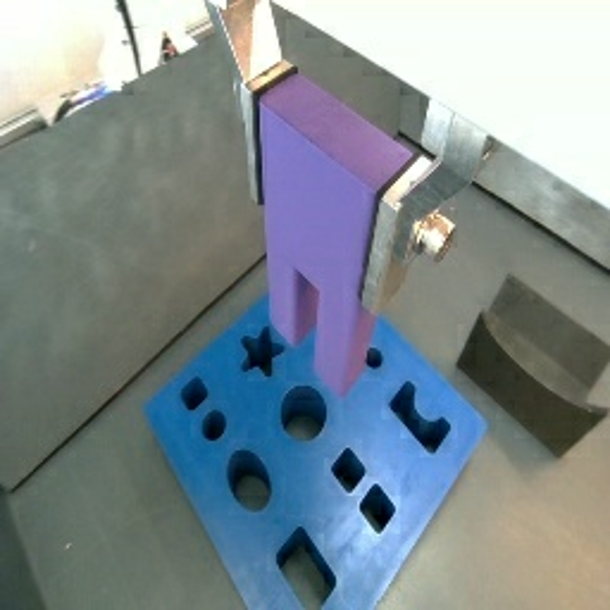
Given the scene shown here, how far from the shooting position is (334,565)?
0.943 ft

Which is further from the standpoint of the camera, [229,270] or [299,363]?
[229,270]

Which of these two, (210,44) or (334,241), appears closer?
(334,241)

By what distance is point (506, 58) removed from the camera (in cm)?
6.4

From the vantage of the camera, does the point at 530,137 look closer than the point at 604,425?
Yes

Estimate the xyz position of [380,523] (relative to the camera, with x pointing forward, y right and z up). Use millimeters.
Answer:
(346, 77, -150)

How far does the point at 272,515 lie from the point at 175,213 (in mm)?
279

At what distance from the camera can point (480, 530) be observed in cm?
34.4

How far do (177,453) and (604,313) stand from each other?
51.2 centimetres

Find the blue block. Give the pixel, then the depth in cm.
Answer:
(239, 453), 33.5 cm

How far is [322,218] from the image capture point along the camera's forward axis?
5.38 inches

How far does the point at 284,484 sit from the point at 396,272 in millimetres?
224

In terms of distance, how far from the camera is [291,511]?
0.307 metres

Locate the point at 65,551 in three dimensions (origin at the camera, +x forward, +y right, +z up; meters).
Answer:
(0.339, -0.213, -0.168)

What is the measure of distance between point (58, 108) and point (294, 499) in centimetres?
67.2

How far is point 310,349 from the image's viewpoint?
37.9 centimetres

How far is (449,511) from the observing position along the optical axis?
352mm

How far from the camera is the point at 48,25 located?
0.642 metres
